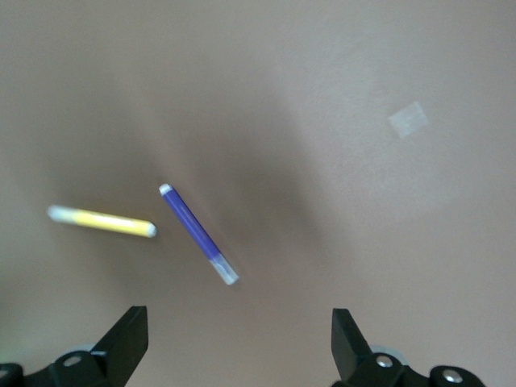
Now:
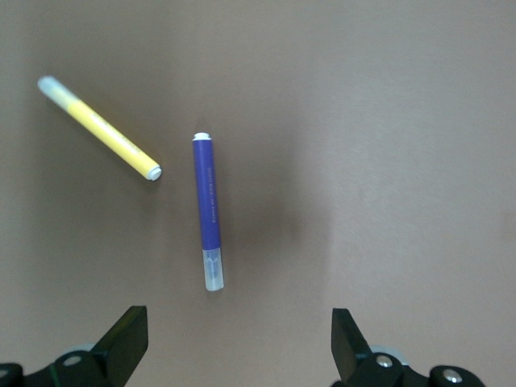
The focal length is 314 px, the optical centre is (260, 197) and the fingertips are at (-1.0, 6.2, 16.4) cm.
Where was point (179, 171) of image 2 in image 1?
[166, 219]
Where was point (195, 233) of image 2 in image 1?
[200, 252]
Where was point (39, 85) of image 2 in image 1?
[49, 215]
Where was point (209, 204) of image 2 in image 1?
[195, 229]
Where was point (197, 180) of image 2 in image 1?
[179, 219]
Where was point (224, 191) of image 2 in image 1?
[205, 217]
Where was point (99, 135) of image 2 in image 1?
[103, 227]
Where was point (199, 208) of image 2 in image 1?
[190, 235]
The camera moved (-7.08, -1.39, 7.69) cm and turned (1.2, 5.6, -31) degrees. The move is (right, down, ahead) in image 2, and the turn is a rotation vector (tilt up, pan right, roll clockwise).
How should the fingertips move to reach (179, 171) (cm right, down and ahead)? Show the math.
In image 1: (166, 219)
Lens distortion: small
Corrected for the turn = (166, 219) rotated by (-1.2, -5.6, 31) degrees = (133, 164)
Parallax in x = 133 - 179 = -46 px
Pixels from centre = 133 - 260 = -127 px
Depth = (focal length × move right - pixels from centre × move ahead) / parallax = (314 × (-7.08) - (-127) × 7.69) / (-46) = (-2223.12 - (-976.63)) / (-46) = -1246.49 / (-46) = 27.1 cm
Right of the camera = (x - centre x) × depth / focal length = (179 - 260) × 27.1 / 314 = -7.0 cm
Down from the camera = (y - centre y) × depth / focal length = (171 - 197) × 27.1 / 314 = -2.2 cm
Offset = (right, down, depth) - fingertips = (-7.0, -2.2, 27.1) - (-1.0, 6.2, 16.4) = (-6.0, -8.4, 10.7) cm
Is that point where the fingertips would close? no
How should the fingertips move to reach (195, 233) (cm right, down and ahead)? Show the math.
In image 1: (200, 252)
Lens distortion: small
Corrected for the turn = (200, 252) rotated by (-1.2, -5.6, 31) degrees = (146, 212)
Parallax in x = 146 - 195 = -49 px
Pixels from centre = 146 - 260 = -114 px
Depth = (focal length × move right - pixels from centre × move ahead) / parallax = (314 × (-7.08) - (-114) × 7.69) / (-49) = (-2223.12 - (-876.66)) / (-49) = -1346.46 / (-49) = 27.5 cm
Right of the camera = (x - centre x) × depth / focal length = (195 - 260) × 27.5 / 314 = -5.7 cm
Down from the camera = (y - centre y) × depth / focal length = (233 - 197) × 27.5 / 314 = 3.2 cm
Offset = (right, down, depth) - fingertips = (-5.7, 3.2, 27.5) - (-1.0, 6.2, 16.4) = (-4.7, -3.0, 11.1) cm
Is that point where the fingertips would close? no
